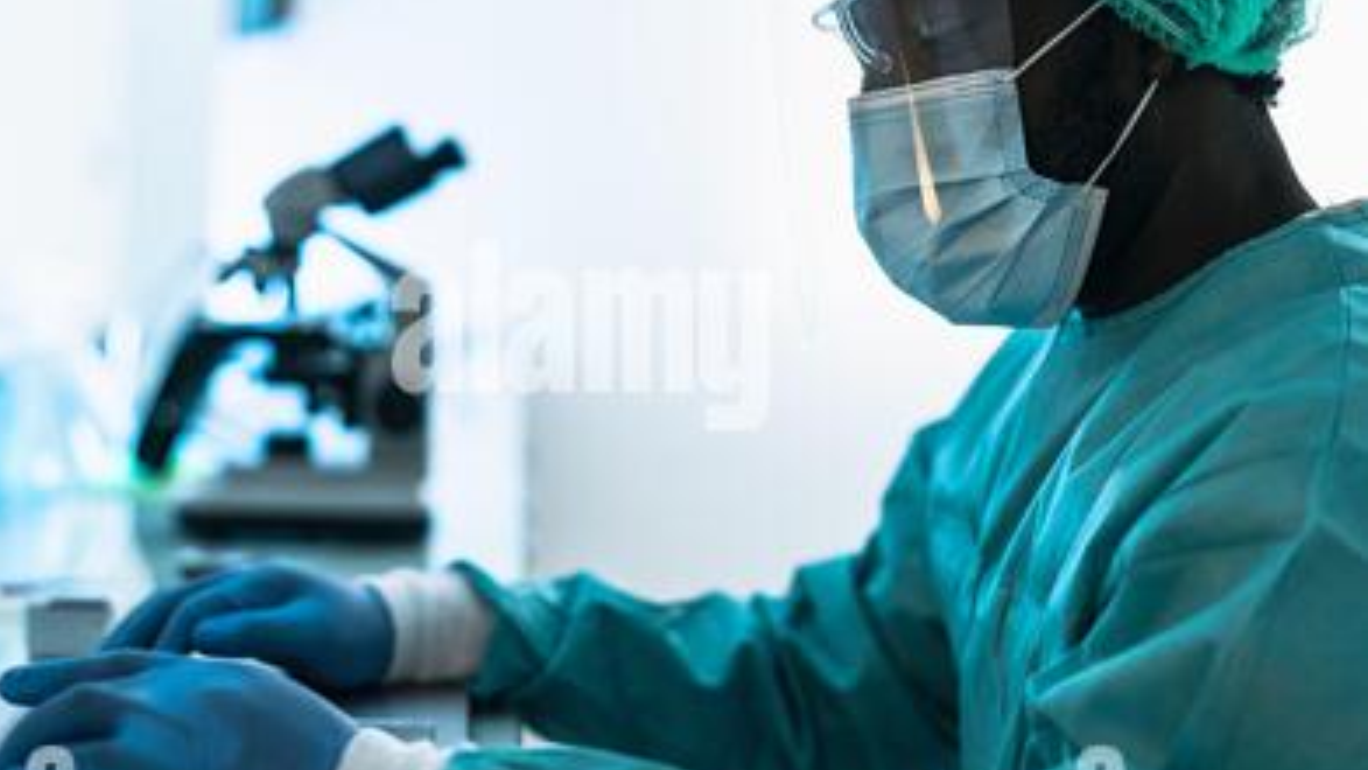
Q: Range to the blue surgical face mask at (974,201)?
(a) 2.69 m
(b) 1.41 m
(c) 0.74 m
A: b
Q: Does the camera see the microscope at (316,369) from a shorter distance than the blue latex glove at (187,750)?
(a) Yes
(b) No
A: b
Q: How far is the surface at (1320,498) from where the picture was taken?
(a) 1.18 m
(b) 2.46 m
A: a
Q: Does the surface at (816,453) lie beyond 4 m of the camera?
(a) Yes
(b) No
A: b
